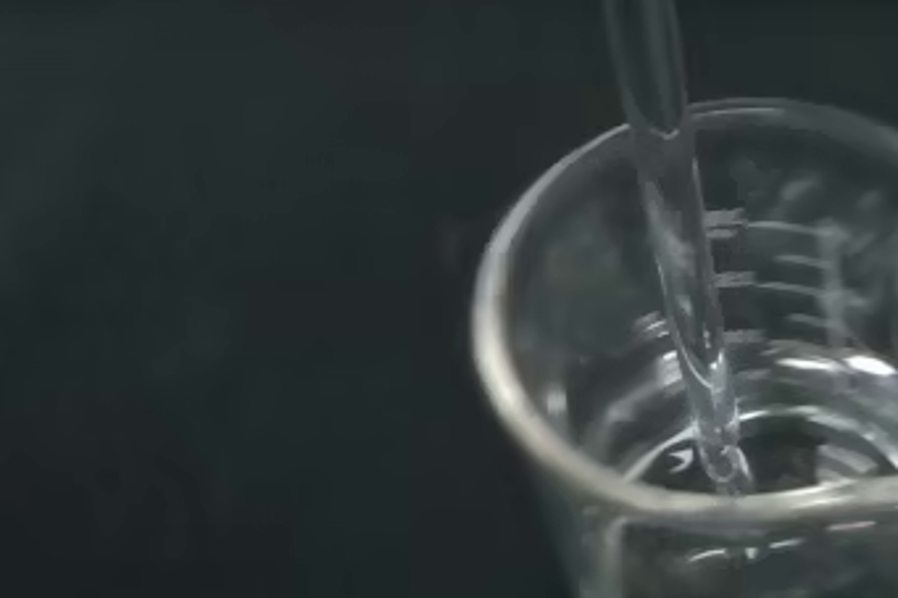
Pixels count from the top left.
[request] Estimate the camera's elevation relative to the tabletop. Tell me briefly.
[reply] It's 286 mm up.
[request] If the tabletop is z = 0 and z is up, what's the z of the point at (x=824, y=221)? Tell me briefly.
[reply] It's 78 mm up.
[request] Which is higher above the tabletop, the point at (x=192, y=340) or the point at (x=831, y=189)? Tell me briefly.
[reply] The point at (x=831, y=189) is higher.
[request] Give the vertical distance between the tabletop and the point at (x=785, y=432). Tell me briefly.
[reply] It's 23 mm up.
